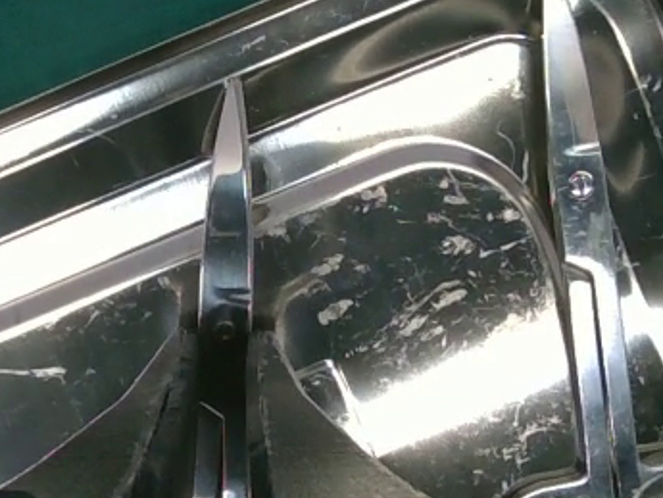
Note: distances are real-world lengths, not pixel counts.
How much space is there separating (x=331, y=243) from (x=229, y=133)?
0.029 m

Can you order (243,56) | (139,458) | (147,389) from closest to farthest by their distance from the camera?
(139,458)
(147,389)
(243,56)

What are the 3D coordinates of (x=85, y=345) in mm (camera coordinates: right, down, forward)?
(-49, 19, 146)

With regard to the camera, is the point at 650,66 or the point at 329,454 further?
the point at 650,66

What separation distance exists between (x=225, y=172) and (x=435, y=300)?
4.8 centimetres

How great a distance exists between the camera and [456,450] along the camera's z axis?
0.505 feet

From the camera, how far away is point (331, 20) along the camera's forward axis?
14.1 centimetres

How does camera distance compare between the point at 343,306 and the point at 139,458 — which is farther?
the point at 343,306

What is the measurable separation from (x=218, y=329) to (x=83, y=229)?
0.034 meters

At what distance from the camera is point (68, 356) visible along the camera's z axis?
0.146 meters

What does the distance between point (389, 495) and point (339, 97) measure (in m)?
0.085

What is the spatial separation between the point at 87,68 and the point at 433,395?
0.305 ft

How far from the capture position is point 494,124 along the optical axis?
0.481 feet

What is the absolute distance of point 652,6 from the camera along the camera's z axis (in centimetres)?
14.7

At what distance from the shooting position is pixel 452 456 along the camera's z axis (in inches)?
6.07

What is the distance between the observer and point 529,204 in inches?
5.85

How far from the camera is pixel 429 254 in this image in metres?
0.148

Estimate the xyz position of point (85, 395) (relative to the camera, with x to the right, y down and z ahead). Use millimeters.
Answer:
(-49, 29, 148)

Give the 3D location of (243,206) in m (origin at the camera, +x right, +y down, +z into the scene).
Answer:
(-0.016, -0.008, 0.137)

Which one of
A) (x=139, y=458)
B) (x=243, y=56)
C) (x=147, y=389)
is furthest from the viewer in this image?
(x=243, y=56)

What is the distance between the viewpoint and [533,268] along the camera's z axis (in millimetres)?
150

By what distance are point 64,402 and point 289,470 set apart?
82 millimetres
